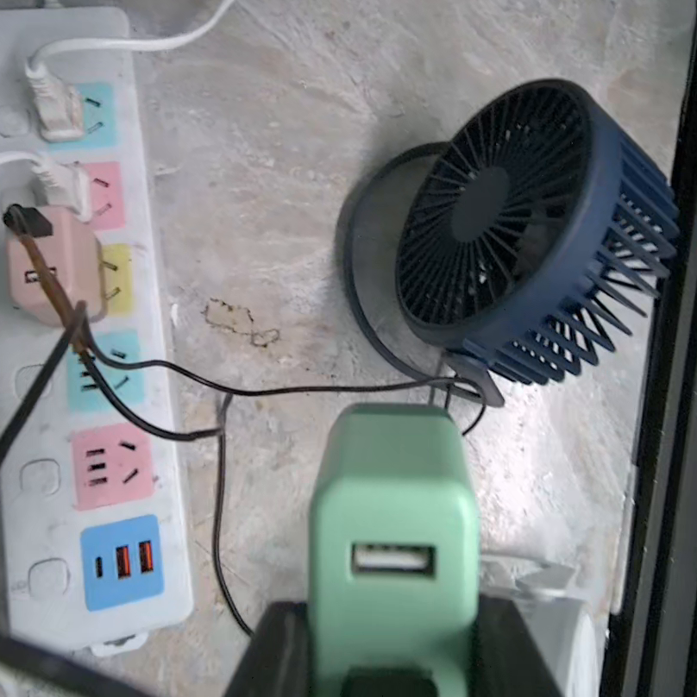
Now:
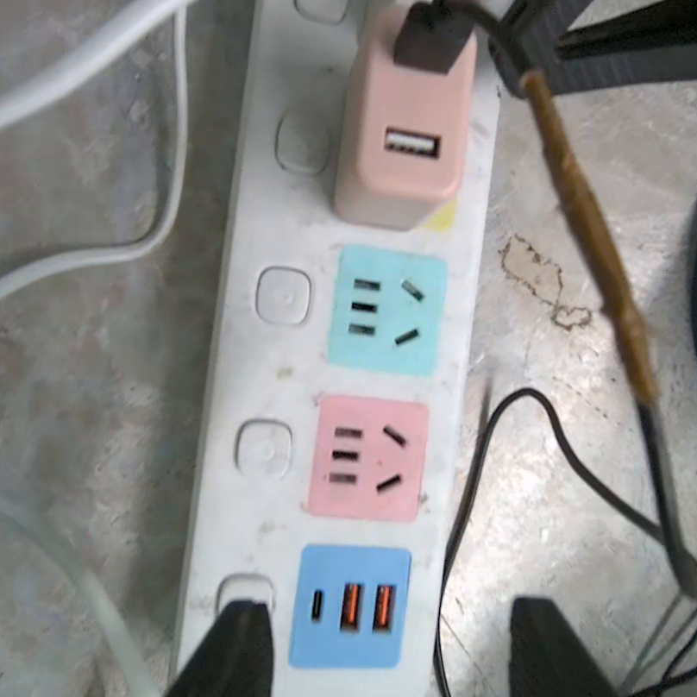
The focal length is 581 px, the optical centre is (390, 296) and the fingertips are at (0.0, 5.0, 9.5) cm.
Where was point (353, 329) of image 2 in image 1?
[84, 389]
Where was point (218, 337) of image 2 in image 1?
out of view
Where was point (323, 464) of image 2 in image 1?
[83, 476]
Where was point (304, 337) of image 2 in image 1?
[52, 403]
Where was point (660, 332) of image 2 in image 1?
[333, 328]
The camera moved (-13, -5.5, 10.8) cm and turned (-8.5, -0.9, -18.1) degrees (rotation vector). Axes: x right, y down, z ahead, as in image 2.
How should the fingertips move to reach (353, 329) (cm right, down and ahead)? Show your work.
Match in image 1: (84, 389)
Lens distortion: small
Without the rotation = (84, 389) rotated by (8.5, 0.9, 18.1) degrees = (95, 206)
Parallax in x = 95 - 353 = -258 px
Pixels from centre = 95 - 390 = -295 px
Depth = (focal length * move right - pixels from centre * move ahead) / parallax = (581 * (-13) - (-295) * 10.8) / (-258) = (-7553 - (-3186)) / (-258) = -4367 / (-258) = 16.9 cm
Right of the camera = (x - centre x) * depth / focal length = (353 - 390) * 16.9 / 581 = -1.1 cm
Down from the camera = (y - centre y) * depth / focal length = (329 - 296) * 16.9 / 581 = 1.0 cm
Offset = (right, down, depth) - fingertips = (-1.1, 1.0, 16.9) - (0.0, 5.0, 9.5) = (-1.1, -4.0, 7.4) cm
Between the fingers? no
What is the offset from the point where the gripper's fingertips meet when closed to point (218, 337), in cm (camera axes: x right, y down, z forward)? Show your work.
Match in image 1: out of view, so can't triangulate
Depth by eye: about 16.3 cm
Right of the camera = (x - centre x) * depth / focal length = (218 - 390) * 16.3 / 581 = -4.8 cm
Down from the camera = (y - centre y) * depth / focal length = (337 - 296) * 16.3 / 581 = 1.2 cm
Offset = (right, down, depth) - fingertips = (-4.8, 1.2, 16.3) - (0.0, 5.0, 9.5) = (-4.8, -3.8, 6.8) cm
Between the fingers? no
